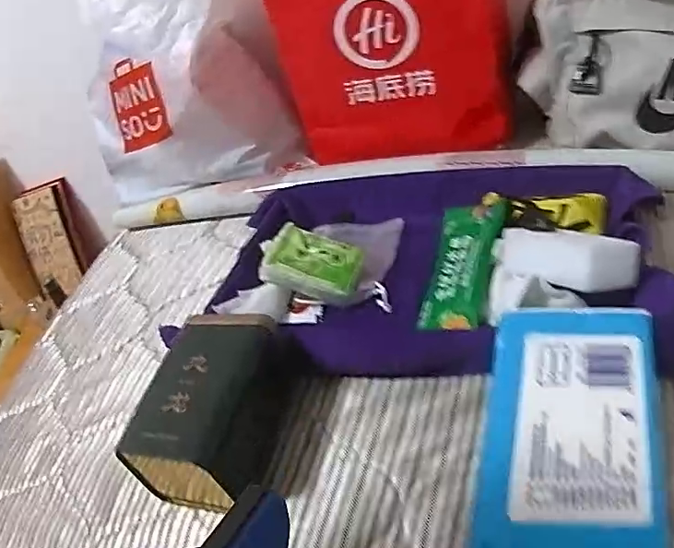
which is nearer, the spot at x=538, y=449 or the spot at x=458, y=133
spot at x=538, y=449

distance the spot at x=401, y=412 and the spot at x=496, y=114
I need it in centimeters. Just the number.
34.1

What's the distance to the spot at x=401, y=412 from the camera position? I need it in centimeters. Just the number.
36.5

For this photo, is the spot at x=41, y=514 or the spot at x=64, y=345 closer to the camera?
spot at x=41, y=514

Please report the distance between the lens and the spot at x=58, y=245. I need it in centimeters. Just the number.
98.8

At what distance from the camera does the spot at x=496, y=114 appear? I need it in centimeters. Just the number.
55.6

